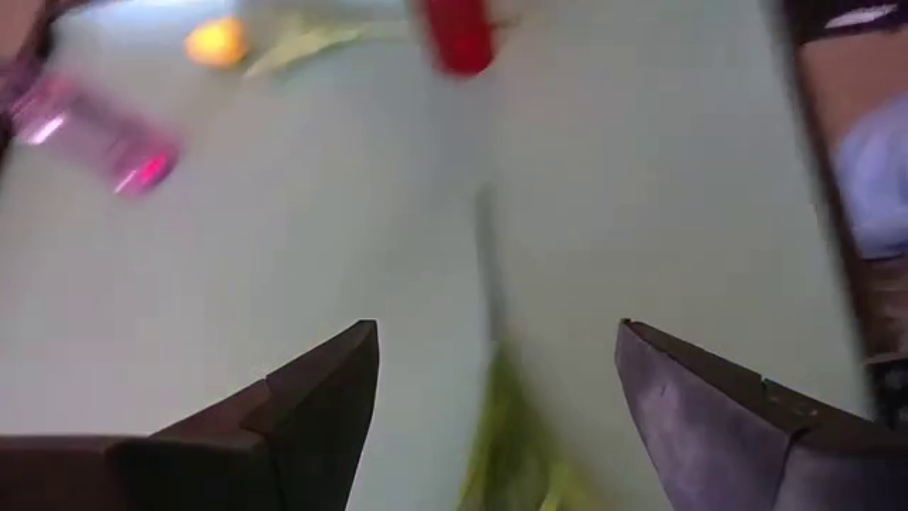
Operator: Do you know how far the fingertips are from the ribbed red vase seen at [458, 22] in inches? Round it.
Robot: 12
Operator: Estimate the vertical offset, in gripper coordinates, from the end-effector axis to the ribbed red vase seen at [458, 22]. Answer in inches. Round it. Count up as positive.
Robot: 4
